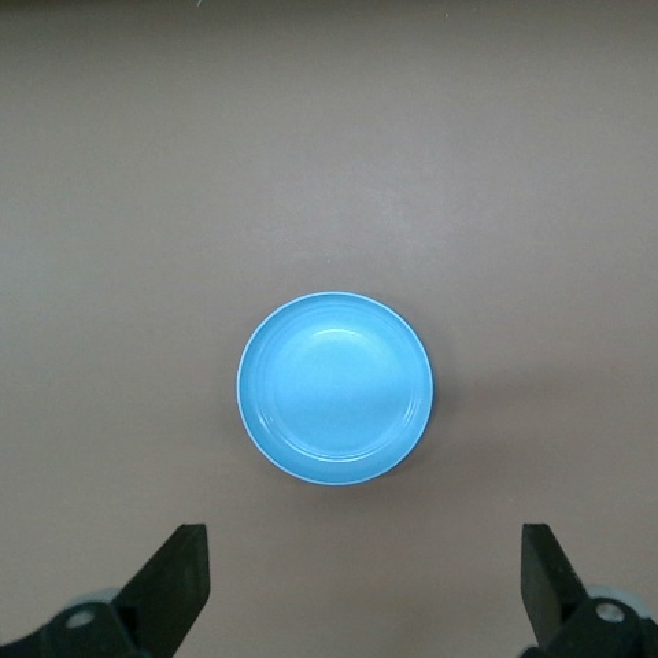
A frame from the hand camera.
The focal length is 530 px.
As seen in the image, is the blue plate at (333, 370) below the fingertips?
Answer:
no
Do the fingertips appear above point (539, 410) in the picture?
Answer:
no
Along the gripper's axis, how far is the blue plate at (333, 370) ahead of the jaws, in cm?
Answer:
38.8 cm
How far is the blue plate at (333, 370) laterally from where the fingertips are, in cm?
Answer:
5.9 cm left
